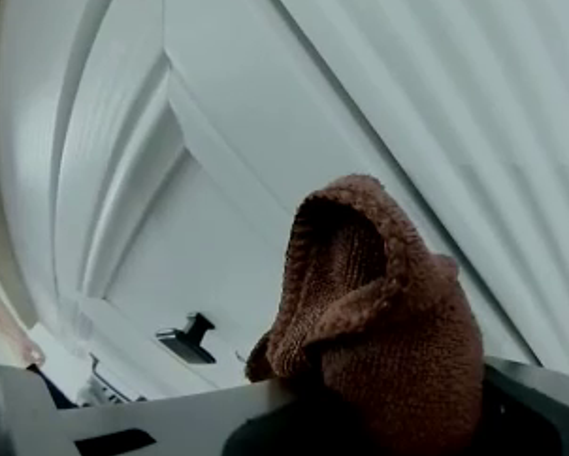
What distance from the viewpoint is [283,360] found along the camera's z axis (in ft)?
0.289

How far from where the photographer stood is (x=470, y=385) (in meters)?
0.059

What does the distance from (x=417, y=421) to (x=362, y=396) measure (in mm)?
16

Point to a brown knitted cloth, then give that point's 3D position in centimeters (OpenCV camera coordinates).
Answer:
(372,330), at (2.0, 2.5, 6.5)

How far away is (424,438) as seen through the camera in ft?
0.199

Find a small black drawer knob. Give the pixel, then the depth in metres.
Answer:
(191, 338), 0.173 metres

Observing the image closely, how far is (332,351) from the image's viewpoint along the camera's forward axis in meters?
0.074

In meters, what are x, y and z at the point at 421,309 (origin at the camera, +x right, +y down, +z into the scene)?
(0.031, 0.020, 0.061)

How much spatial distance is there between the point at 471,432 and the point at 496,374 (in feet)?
0.063

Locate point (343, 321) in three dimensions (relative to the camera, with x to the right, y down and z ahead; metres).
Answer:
(0.014, 0.024, 0.071)

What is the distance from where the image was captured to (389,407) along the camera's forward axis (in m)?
0.064

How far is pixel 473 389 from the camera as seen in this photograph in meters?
0.060

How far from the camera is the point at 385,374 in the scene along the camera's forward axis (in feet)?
0.211

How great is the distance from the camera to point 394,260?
0.062m

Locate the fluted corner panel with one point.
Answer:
(428,57)
